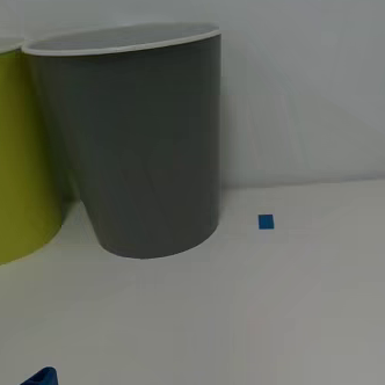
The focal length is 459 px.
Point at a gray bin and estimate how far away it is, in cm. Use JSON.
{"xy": [137, 146], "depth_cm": 45.9}
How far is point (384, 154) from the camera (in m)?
0.63
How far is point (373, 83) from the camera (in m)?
0.57
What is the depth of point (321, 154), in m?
0.64
